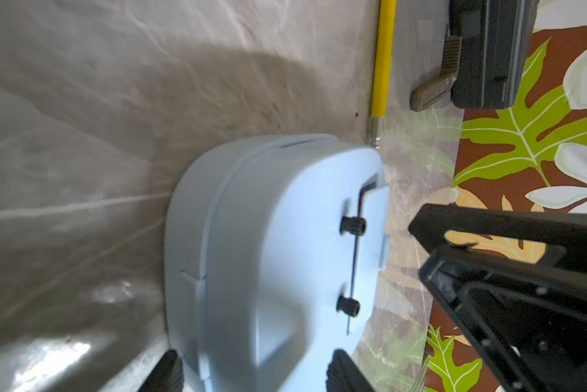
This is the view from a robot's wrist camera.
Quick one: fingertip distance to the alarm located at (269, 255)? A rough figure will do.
About 4 centimeters from the alarm located at (269, 255).

